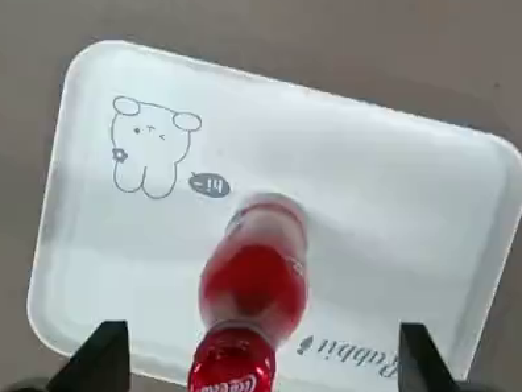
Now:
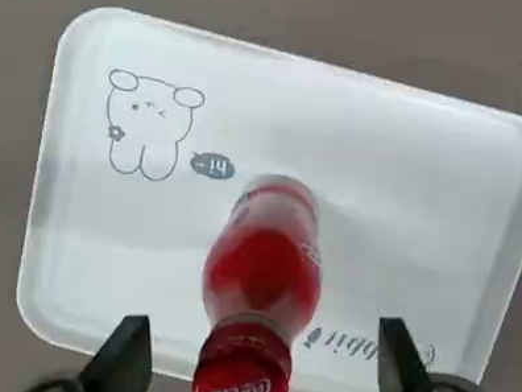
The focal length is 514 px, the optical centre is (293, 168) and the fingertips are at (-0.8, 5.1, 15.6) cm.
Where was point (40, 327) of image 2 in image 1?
[48, 337]
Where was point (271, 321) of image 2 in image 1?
[259, 327]
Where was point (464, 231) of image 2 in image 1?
[447, 241]
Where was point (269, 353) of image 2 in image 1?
[256, 354]
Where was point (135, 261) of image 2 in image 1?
[136, 273]
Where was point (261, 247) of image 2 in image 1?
[252, 260]
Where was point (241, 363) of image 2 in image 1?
[230, 363]
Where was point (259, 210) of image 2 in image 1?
[251, 226]
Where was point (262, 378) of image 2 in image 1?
[249, 375]
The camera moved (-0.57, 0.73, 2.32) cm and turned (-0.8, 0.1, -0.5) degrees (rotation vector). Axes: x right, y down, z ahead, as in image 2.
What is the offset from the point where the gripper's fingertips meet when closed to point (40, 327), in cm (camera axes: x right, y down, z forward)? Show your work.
In image 1: (48, 337)
Lens distortion: small
Corrected for the turn = (48, 337) rotated by (0.8, -0.1, 0.5) degrees = (47, 327)
Disparity in x = 47 - 40 = 7 px, too small to triangulate
Depth by eye: about 34.3 cm
Right of the camera: about -17.1 cm
Down from the camera: about 10.8 cm
Offset = (right, down, depth) - fingertips = (-17.1, 10.8, 34.3) - (-0.8, 5.1, 15.6) = (-16.3, 5.7, 18.7) cm
Between the fingers? no
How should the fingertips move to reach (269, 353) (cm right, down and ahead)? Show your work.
In image 1: (256, 354)
Lens distortion: small
Corrected for the turn = (256, 354) rotated by (0.8, -0.1, 0.5) degrees = (254, 346)
Disparity in x = 254 - 269 = -15 px
Pixels from centre = 254 - 293 = -39 px
Depth = (focal length * move right - pixels from centre * move ahead) / disparity = (514 * (-0.57) - (-39) * 2.32) / (-15) = (-292.98 - (-90.48)) / (-15) = -202.5 / (-15) = 13.5 cm
Right of the camera = (x - centre x) * depth / focal length = (269 - 293) * 13.5 / 514 = -0.6 cm
Down from the camera = (y - centre y) * depth / focal length = (353 - 168) * 13.5 / 514 = 4.9 cm
Offset = (right, down, depth) - fingertips = (-0.6, 4.9, 13.5) - (-0.8, 5.1, 15.6) = (0.2, -0.2, -2.1) cm
Between the fingers? yes
